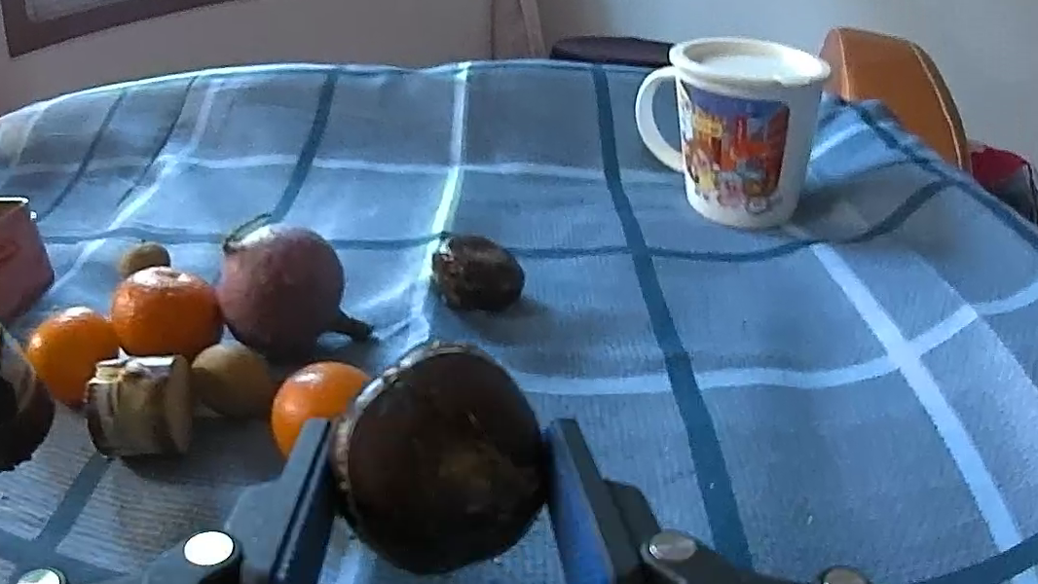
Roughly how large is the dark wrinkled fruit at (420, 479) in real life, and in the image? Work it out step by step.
True span ≈ 3.9 cm
Endpoints: (355, 527), (526, 401)
Span in the image = √((526 - 355)² + (527 - 401)²) = 212 px
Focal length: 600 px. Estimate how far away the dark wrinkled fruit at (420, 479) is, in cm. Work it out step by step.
Distance = focal length × true span / span in the image = 600 × 3.9 / 212 = 11.0 cm
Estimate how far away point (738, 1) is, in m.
1.958
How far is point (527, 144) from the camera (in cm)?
39.6
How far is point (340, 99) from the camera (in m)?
0.435
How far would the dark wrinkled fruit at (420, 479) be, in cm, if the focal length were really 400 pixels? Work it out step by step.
Distance = focal length × true span / span in the image = 400 × 3.9 / 212 = 7.4 cm
